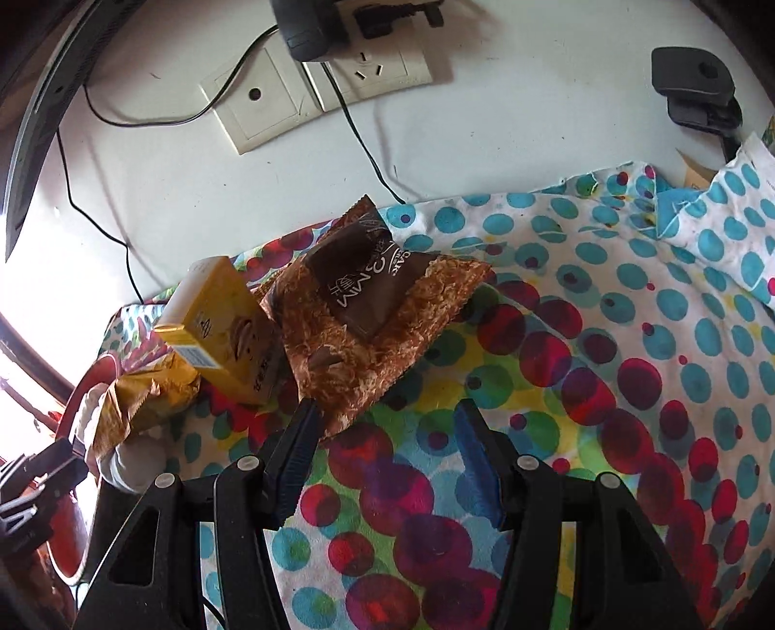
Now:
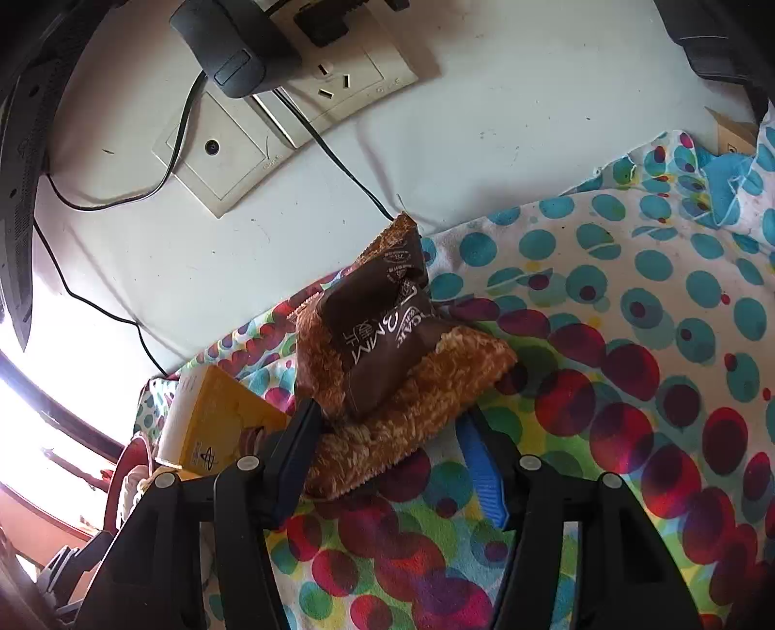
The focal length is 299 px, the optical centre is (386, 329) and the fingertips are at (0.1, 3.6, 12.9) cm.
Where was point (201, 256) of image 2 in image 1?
[212, 186]
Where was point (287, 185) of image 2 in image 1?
[307, 139]
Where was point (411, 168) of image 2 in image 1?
[410, 148]
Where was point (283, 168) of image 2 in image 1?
[308, 125]
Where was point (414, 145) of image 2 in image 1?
[417, 130]
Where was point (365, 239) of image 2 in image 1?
[359, 197]
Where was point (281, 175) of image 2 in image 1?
[304, 130]
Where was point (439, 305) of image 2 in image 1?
[415, 254]
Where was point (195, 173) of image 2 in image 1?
[232, 112]
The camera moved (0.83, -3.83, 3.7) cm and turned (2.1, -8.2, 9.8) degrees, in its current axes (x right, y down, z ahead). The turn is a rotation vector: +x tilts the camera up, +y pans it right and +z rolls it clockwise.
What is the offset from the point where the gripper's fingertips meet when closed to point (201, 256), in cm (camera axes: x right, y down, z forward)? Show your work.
Match in image 1: (212, 186)
Lens distortion: too large to triangulate
Depth ≈ 22.2 cm
Right of the camera ≈ -16.4 cm
Down from the camera ≈ -6.5 cm
From the fingertips = (right, down, depth) − fingertips = (-16.4, -6.5, 22.2) − (0.1, 3.6, 12.9) = (-16.5, -10.1, 9.3) cm
Between the fingers? no
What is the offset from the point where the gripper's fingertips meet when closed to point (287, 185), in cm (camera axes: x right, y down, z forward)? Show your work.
Match in image 1: (307, 139)
Lens distortion: too large to triangulate
Depth ≈ 18.0 cm
Right of the camera ≈ -6.8 cm
Down from the camera ≈ -9.9 cm
From the fingertips = (right, down, depth) − fingertips = (-6.8, -9.9, 18.0) − (0.1, 3.6, 12.9) = (-6.9, -13.5, 5.1) cm
Between the fingers? no
